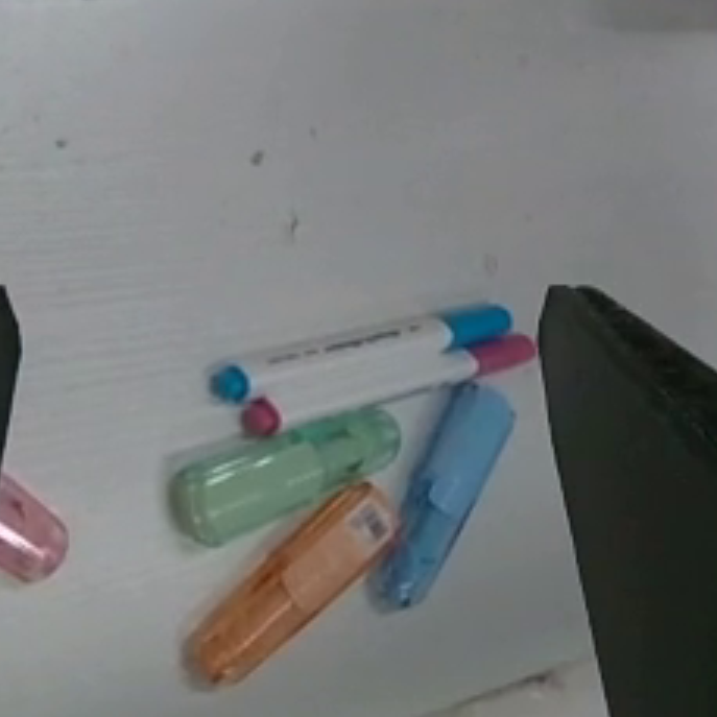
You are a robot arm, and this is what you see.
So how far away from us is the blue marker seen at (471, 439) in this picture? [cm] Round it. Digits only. 44
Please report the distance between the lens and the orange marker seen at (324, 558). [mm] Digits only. 409
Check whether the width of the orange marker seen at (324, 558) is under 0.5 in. no
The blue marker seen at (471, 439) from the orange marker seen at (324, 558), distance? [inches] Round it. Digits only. 3
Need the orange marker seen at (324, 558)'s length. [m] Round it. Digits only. 0.08
